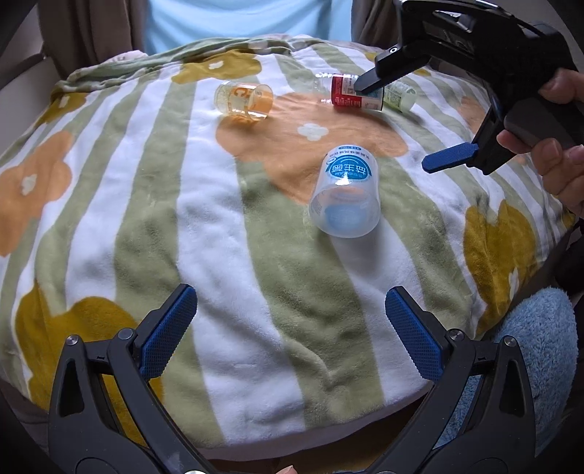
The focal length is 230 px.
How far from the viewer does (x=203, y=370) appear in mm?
132

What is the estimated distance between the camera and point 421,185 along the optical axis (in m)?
0.241

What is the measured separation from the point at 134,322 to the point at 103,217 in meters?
0.127

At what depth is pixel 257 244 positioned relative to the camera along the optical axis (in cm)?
18.3

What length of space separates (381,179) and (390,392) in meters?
0.219

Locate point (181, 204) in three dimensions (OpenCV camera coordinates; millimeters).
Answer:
(-108, -23, 203)

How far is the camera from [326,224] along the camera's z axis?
7.46 inches

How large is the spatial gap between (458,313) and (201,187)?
0.289 meters

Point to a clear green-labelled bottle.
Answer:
[400,97]

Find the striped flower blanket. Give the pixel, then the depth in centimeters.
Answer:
(204, 226), 19.0 centimeters

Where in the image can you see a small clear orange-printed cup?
[245, 100]

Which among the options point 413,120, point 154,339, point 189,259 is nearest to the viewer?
point 154,339

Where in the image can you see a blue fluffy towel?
[540, 339]

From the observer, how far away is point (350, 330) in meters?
0.159

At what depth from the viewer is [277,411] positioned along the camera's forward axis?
0.123 m

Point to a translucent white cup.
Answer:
[346,193]

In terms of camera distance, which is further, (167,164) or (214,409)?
(167,164)

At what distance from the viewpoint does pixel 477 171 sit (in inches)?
11.27

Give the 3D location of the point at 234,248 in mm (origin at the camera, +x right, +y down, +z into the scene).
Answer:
(-47, 17, 180)

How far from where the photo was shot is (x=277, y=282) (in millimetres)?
168

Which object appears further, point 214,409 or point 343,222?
point 343,222

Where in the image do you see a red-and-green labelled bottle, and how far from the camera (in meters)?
(354,96), 0.327 meters

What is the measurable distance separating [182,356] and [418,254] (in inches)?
8.64
